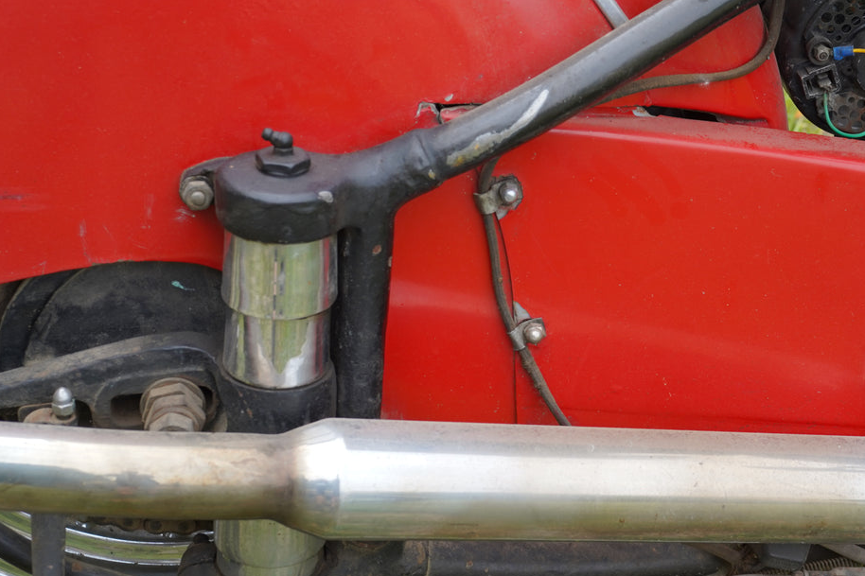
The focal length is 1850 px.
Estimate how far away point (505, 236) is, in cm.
129.2
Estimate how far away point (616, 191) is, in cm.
129.3
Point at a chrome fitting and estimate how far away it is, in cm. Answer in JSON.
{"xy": [278, 311], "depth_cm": 119.9}
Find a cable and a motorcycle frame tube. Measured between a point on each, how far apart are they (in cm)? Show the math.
Cable: pixel (508, 294), depth ≈ 130.1 cm
Motorcycle frame tube: pixel (568, 77), depth ≈ 121.1 cm
Offset in the image plane ≈ 15.5 cm
Depth offset = 130.1 − 121.1 = 9.0 cm
Total distance = √(offset in the image plane² + depth offset²) = √(15.5² + 9.0²) = 17.9 cm
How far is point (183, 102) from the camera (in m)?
1.209
